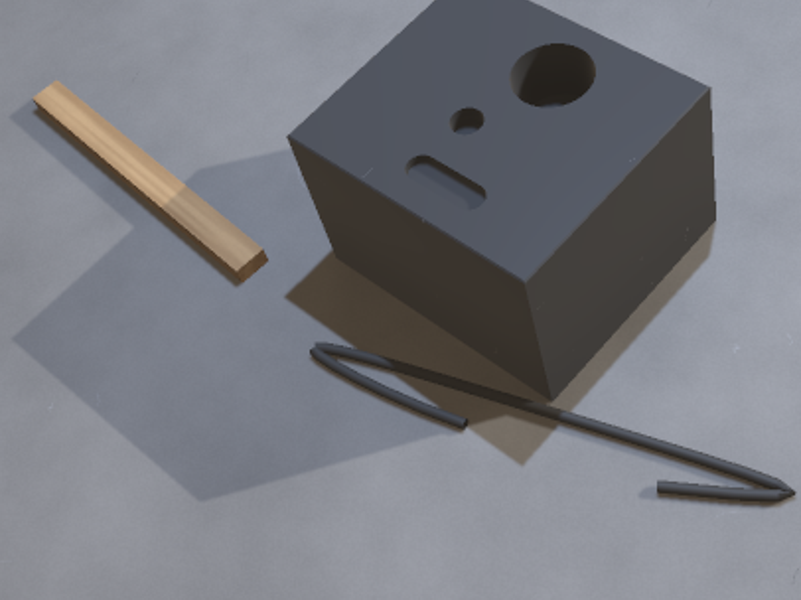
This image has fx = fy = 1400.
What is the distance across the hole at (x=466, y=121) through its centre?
1.0 centimeters

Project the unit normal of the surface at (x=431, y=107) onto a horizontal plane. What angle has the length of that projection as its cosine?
90°

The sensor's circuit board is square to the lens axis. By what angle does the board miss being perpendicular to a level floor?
54°

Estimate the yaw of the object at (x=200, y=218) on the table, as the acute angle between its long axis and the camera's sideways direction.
47°

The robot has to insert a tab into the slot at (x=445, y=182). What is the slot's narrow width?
0.9 centimeters

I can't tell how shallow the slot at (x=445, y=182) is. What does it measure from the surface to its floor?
0.3 centimeters

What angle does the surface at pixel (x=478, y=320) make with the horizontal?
90°

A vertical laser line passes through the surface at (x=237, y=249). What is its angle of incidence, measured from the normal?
0°

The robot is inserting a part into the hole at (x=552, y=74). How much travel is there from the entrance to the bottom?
2.1 centimeters

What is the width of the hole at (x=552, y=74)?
2.3 centimeters

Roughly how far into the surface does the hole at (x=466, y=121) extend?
0.6 centimeters

